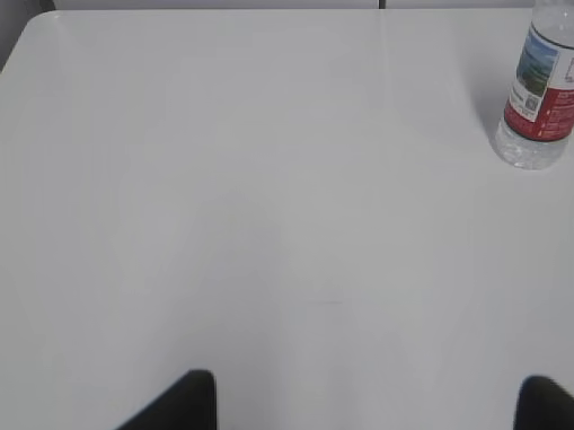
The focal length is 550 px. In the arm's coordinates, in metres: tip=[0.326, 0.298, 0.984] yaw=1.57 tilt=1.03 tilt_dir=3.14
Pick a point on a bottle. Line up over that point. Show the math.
Bottle: pixel (570, 34)
Spot straight below the gripper: below the image
Offset right in the image: about 0.146 m
Offset up in the image: about 0.321 m
Image right, in the arm's axes = (cos(yaw), sin(yaw)) = (cos(1.57), sin(1.57)) = (0.001, 1.000)
Image up, in the arm's axes = (-sin(yaw), cos(yaw)) = (-1.000, 0.001)
Move = offset right * image right + offset up * image up = 0.146 * (0.001, 1.000) + 0.321 * (-1.000, 0.001) = (-0.321, 0.146) m
Goal = tip + move = (0.326, 0.298) + (-0.321, 0.146) = (0.005, 0.444) m
Distance to move = sqrt((-0.321)^2 + 0.146^2) = 0.353 m
Lined up before moving (within 0.02 m)? 0.353 >= 0.02, so no
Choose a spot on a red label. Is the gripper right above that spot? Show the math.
Red label: pixel (559, 107)
Spot straight below the gripper: below the image
Offset right in the image: about 0.153 m
Offset up in the image: about 0.312 m
Image right, in the arm's axes = (cos(yaw), sin(yaw)) = (cos(1.57), sin(1.57)) = (0.001, 1.000)
Image up, in the arm's axes = (-sin(yaw), cos(yaw)) = (-1.000, 0.001)
Move = offset right * image right + offset up * image up = 0.153 * (0.001, 1.000) + 0.312 * (-1.000, 0.001) = (-0.312, 0.153) m
Goal = tip + move = (0.326, 0.298) + (-0.312, 0.153) = (0.014, 0.451) m
Distance to move = sqrt((-0.312)^2 + 0.153^2) = 0.347 m
Lined up (within 0.02 m)? 0.347 >= 0.02, so no
